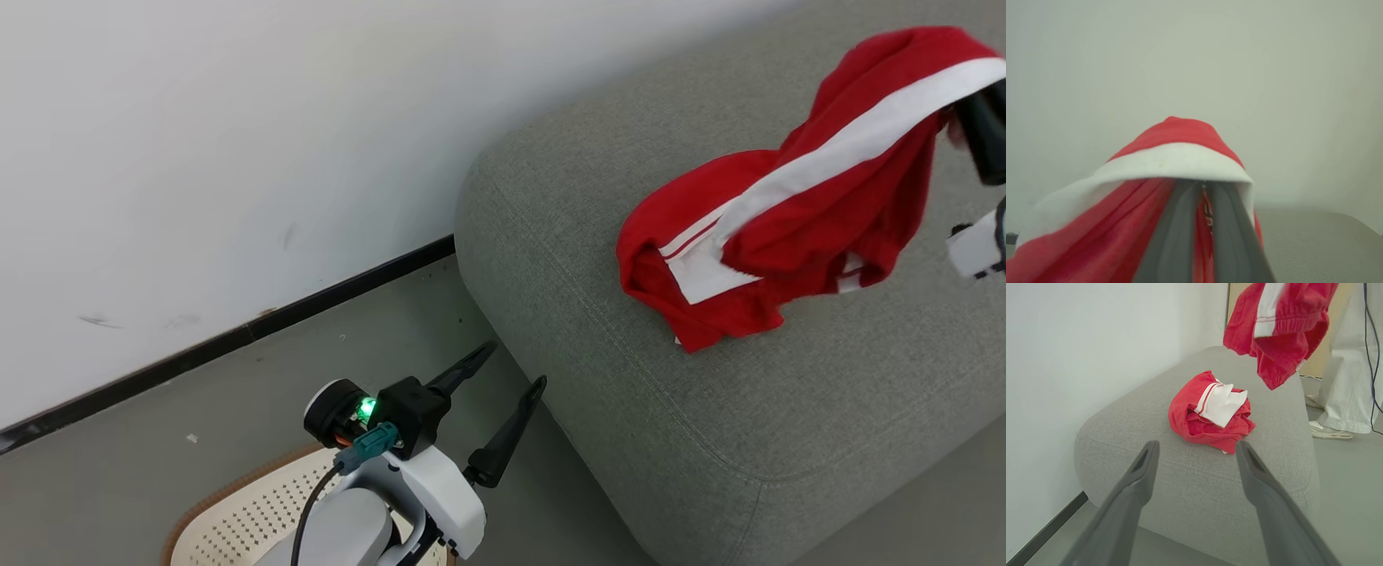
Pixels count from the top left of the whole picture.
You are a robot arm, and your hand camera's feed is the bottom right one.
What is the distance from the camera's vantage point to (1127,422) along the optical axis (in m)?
0.418

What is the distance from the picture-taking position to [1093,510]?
606 mm

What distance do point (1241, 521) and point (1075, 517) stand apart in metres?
0.527

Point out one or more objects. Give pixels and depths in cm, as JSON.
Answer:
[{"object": "white panel", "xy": [1211, 414], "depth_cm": 33.6}]

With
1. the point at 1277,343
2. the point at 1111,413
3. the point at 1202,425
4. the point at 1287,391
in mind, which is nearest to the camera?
the point at 1277,343

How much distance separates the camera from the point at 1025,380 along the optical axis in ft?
1.310

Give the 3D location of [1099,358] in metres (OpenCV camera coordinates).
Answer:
(-0.273, -0.189, 0.557)

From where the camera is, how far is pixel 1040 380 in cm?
42.6

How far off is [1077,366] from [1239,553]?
1.847ft

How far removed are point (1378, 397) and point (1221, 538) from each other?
2.796ft

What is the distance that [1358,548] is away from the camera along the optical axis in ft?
1.666

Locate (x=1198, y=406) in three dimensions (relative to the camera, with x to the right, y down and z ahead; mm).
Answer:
(7, -32, 337)

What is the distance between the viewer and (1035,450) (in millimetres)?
455

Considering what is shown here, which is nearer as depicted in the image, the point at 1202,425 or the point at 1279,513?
the point at 1279,513

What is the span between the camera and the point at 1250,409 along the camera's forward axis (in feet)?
1.455

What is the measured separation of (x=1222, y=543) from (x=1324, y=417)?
84.5cm

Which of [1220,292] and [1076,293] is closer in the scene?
[1076,293]

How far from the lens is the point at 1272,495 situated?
69mm
